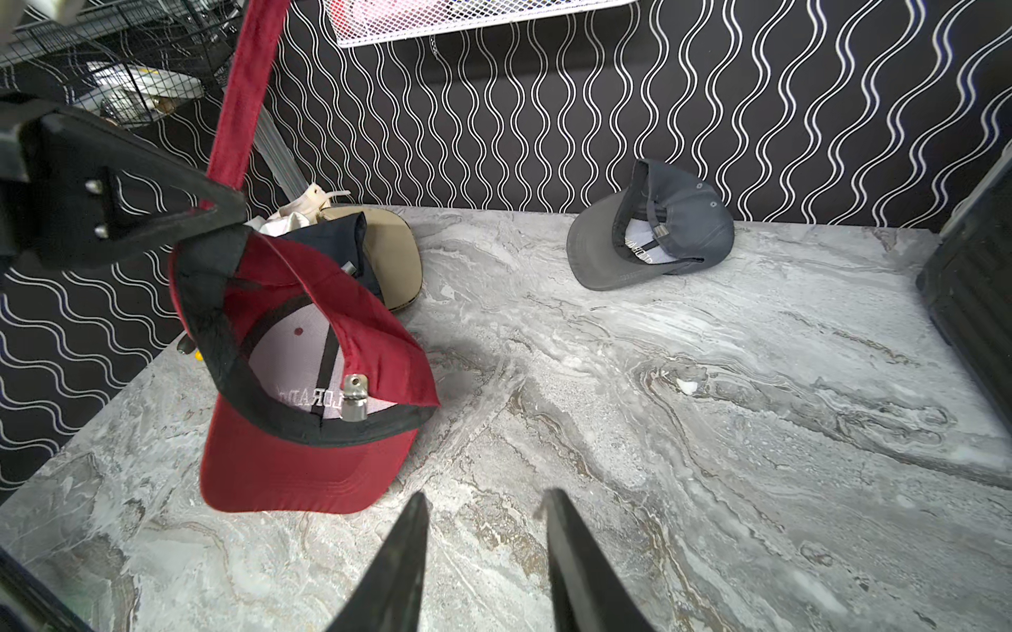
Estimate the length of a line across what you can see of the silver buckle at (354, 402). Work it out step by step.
True size ~ 3.9 cm
Opposite edges: (353, 421), (356, 374)
Size in pixels = sqrt((356 - 353)**2 + (421 - 374)**2) = 47 px
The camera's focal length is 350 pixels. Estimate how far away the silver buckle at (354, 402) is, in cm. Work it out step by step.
Depth = focal length * true size / size in pixels = 350 * 3.9 / 47 = 29.0 cm
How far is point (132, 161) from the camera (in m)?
0.17
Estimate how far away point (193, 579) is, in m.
0.36
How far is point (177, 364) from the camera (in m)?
0.58
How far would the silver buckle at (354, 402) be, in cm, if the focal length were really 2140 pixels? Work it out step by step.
Depth = focal length * true size / size in pixels = 2140 * 3.9 / 47 = 177.6 cm
